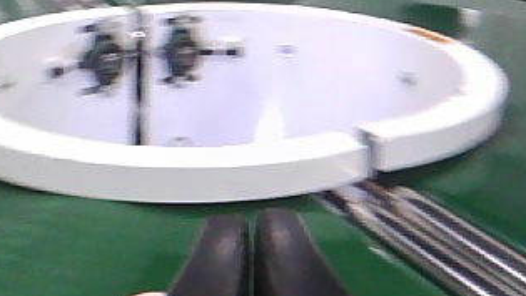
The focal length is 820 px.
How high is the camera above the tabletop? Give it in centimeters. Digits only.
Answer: 30.8
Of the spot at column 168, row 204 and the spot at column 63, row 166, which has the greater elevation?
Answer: spot at column 63, row 166
